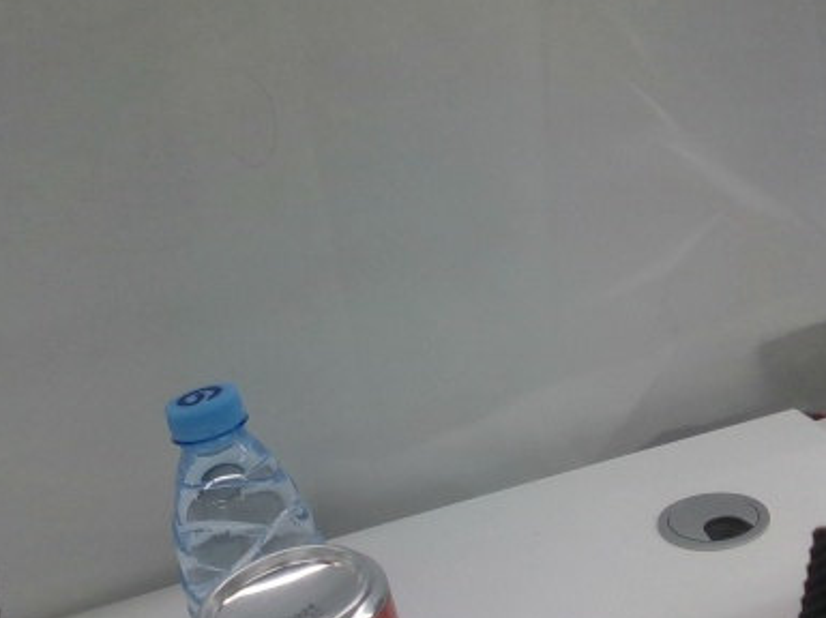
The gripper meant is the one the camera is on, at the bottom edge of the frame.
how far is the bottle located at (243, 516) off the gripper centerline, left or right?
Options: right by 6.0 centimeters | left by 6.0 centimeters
left by 6.0 centimeters
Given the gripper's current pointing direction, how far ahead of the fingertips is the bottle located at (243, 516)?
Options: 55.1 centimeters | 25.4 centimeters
25.4 centimeters
